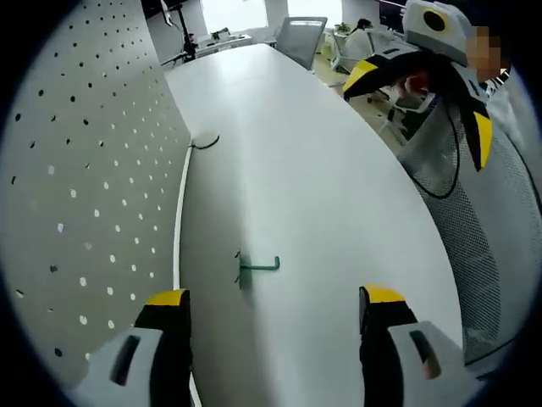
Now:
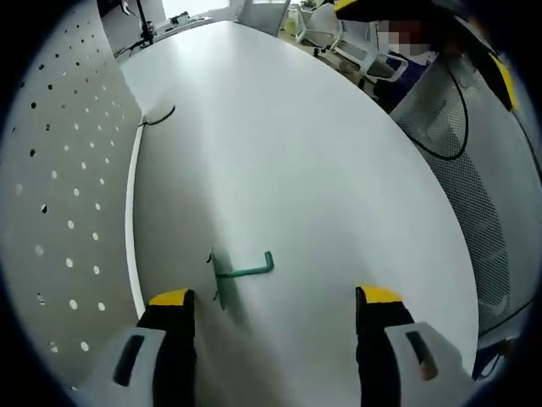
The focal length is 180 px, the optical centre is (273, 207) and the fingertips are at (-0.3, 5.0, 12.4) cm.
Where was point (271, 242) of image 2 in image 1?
[285, 247]
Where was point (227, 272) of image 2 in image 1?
[247, 265]
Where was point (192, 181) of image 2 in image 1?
[229, 198]
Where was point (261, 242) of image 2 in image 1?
[275, 249]
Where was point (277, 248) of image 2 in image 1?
[289, 253]
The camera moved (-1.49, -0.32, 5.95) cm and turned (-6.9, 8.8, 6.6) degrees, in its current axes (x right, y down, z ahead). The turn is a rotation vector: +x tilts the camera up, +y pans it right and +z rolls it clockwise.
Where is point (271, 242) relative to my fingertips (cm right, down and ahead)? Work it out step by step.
Match in image 1: (285, 247)
Lens distortion: too large to triangulate
Estimated depth: about 13.4 cm
Right of the camera = (x - centre x) * depth / focal length = (271 - 273) * 13.4 / 180 = -0.1 cm
Down from the camera = (y - centre y) * depth / focal length = (242 - 207) * 13.4 / 180 = 2.6 cm
Offset = (right, down, depth) - fingertips = (-0.1, 2.6, 13.4) - (-0.3, 5.0, 12.4) = (0.2, -2.4, 1.0) cm
Between the fingers? no
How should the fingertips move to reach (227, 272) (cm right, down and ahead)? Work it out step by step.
Match in image 1: (247, 265)
Lens distortion: small
Without the rotation = (247, 265) rotated by (6.9, -8.8, -6.6) degrees = (225, 247)
Disparity in y = 247 - 272 = -25 px
Pixels from centre = 247 - 207 = 40 px
Depth = (focal length * move down - pixels from centre * move ahead) / disparity = (180 * (-0.32) - 40 * 5.95) / (-25) = (-57.6 - 238) / (-25) = -295.6 / (-25) = 11.8 cm
Right of the camera: about -3.2 cm
Down from the camera: about 4.6 cm
Offset = (right, down, depth) - fingertips = (-3.2, 4.6, 11.8) - (-0.3, 5.0, 12.4) = (-2.9, -0.4, -0.6) cm
Between the fingers? maybe
